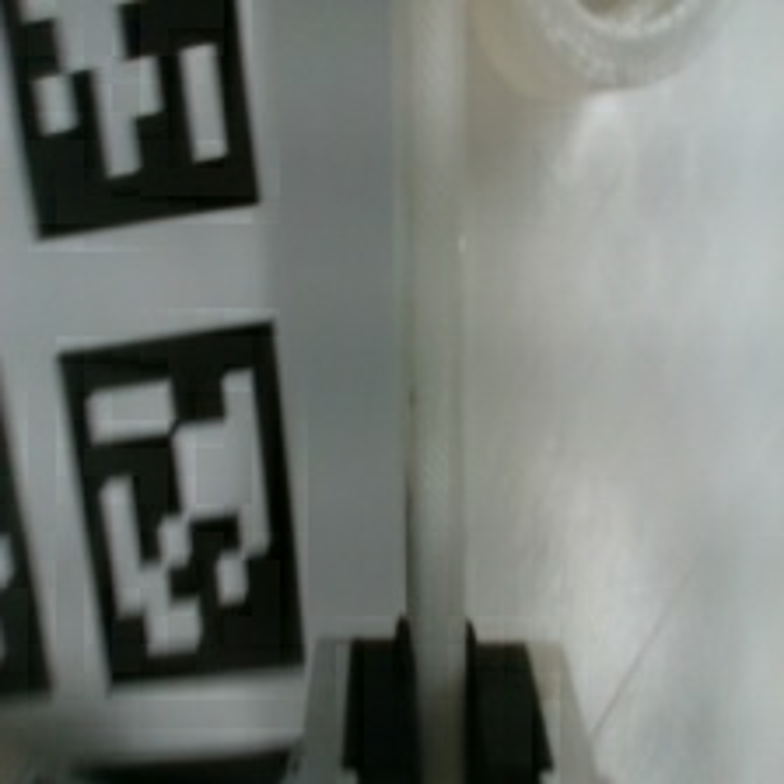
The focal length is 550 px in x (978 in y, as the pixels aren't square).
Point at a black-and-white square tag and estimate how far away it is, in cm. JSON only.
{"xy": [180, 453], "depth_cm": 12.2}
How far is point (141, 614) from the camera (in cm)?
12.9
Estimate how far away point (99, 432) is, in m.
0.122
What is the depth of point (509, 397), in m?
0.119
